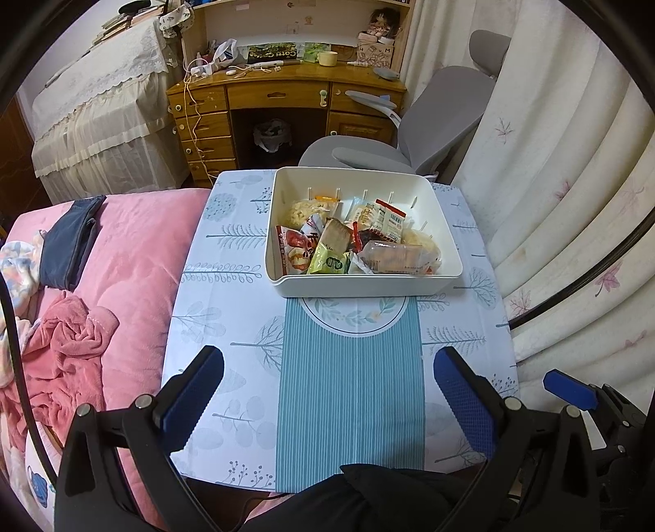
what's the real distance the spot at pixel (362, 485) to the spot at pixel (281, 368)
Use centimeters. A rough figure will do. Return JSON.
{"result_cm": 23}
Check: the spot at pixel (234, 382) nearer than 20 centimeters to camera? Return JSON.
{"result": false}
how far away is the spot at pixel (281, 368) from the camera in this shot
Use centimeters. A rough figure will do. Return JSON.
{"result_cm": 37}
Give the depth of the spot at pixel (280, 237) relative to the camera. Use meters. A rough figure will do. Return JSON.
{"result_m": 0.41}
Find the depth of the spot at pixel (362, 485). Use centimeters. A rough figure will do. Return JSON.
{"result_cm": 17}
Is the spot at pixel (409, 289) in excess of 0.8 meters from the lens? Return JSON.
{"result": false}
